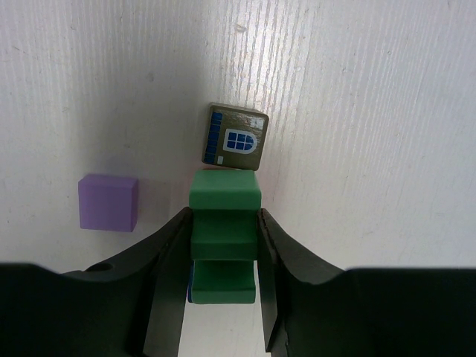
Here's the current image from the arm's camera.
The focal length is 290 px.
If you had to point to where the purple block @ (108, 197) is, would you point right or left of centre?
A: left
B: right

A

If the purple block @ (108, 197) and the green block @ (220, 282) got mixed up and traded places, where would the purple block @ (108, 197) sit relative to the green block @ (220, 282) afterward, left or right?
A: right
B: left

A

